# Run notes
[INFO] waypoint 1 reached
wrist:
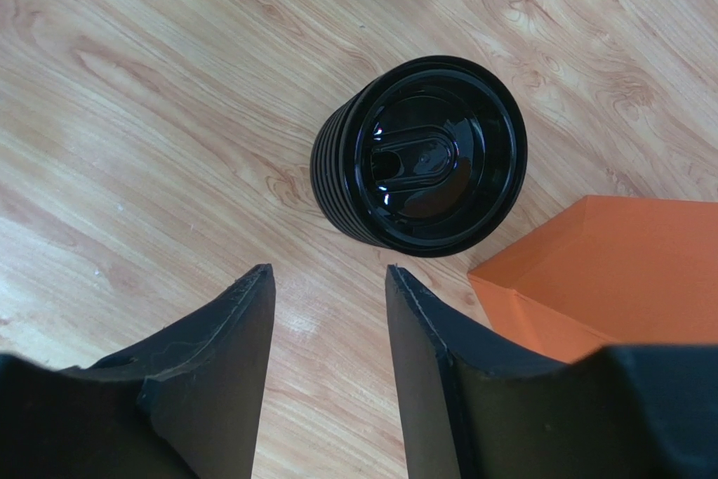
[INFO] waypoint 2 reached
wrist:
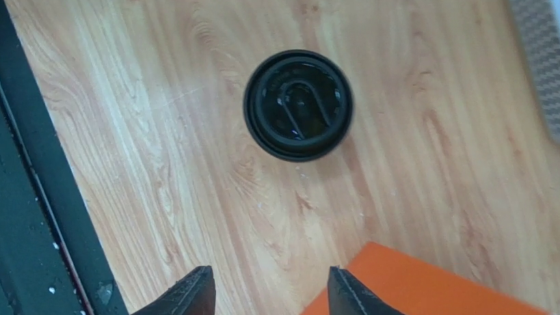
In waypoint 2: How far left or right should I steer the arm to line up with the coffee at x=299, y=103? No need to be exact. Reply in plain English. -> The arm's lateral step to align the jaws with the coffee at x=299, y=103 is 2 centimetres to the right.
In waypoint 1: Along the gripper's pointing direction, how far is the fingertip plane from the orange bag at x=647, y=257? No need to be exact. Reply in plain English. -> Along where the gripper points, the separation between its tips and the orange bag at x=647, y=257 is 5 centimetres.
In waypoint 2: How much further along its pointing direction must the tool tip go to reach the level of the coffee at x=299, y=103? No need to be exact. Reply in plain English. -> The forward offset of the coffee at x=299, y=103 from the gripper's fingertips along the gripper's pointing direction is 21 centimetres.
